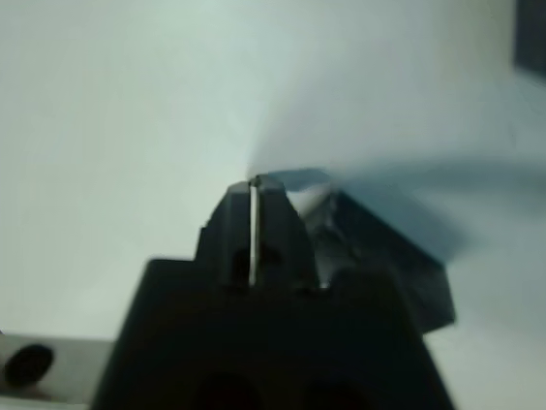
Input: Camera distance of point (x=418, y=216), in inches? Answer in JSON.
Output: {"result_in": 4}
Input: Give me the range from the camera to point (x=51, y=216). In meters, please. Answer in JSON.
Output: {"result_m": 0.17}
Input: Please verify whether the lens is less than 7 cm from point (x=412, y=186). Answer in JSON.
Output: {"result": false}
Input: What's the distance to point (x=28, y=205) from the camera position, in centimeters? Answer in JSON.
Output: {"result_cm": 17}
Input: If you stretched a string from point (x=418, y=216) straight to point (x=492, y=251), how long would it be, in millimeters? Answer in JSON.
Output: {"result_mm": 26}
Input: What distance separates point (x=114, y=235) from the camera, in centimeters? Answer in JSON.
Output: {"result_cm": 16}
